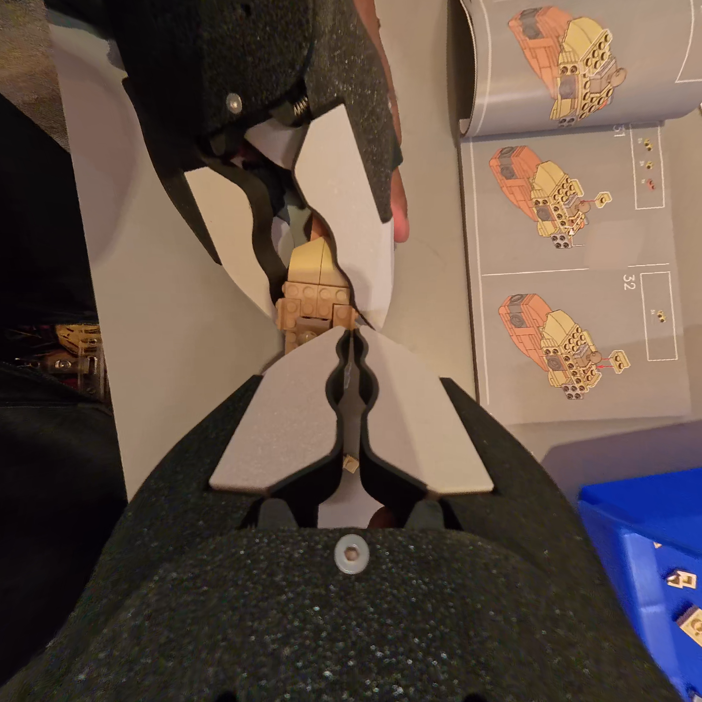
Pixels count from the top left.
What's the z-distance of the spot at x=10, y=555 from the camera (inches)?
7.1 in

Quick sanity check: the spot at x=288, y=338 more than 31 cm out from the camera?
no

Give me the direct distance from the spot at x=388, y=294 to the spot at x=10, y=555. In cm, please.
27.6 cm

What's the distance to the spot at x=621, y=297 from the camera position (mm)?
183 mm

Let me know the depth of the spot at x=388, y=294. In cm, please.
13.9 cm

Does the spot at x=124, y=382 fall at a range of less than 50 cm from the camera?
yes

